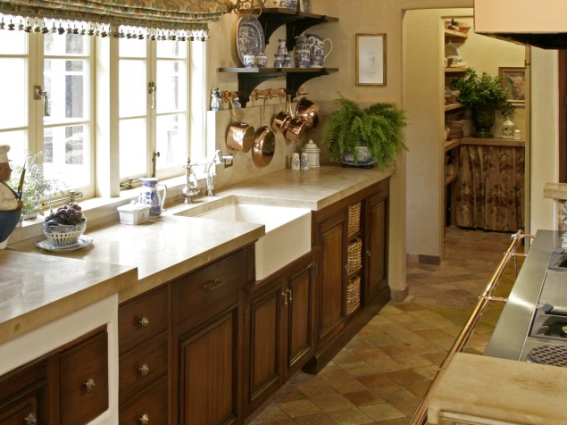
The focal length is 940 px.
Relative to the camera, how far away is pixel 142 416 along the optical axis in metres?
3.10

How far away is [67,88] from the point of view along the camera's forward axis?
12.7 feet

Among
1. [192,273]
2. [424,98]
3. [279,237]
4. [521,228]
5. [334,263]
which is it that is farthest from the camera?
[521,228]

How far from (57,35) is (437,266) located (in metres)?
4.81

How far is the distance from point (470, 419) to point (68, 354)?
120cm

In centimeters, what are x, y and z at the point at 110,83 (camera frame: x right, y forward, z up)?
(-75, 404, 56)

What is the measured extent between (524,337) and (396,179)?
3.92 meters

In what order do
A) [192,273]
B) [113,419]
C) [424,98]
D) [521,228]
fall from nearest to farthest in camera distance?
[113,419], [192,273], [424,98], [521,228]

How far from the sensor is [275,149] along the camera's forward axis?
594cm

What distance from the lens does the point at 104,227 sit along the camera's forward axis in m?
3.94

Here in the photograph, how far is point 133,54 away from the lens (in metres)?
4.33

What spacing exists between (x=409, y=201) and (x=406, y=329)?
2287 millimetres

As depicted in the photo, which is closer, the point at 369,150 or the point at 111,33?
the point at 111,33

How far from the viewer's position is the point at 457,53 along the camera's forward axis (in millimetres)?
9890

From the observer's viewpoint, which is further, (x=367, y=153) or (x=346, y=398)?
(x=367, y=153)

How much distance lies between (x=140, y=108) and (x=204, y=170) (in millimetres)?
659

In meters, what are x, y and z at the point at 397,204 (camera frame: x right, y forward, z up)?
(0.78, 6.49, 0.06)

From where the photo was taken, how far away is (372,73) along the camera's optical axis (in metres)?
6.33

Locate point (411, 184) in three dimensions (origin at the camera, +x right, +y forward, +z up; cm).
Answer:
(106, 796, 23)

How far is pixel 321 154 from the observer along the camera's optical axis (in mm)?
6451

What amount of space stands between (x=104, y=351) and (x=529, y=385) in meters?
1.31

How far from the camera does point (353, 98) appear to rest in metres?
6.40

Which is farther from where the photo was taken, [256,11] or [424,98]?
[424,98]
